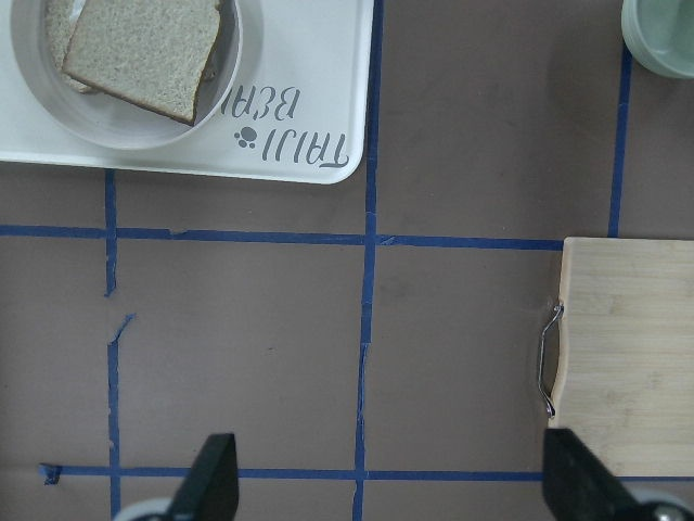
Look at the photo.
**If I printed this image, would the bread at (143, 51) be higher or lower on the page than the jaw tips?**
higher

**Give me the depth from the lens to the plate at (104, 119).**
18.2 inches

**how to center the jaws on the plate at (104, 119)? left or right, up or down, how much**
left: 9.3 inches, then up: 6.0 inches

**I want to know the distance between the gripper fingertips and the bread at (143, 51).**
15.3 inches

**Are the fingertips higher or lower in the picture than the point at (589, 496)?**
higher

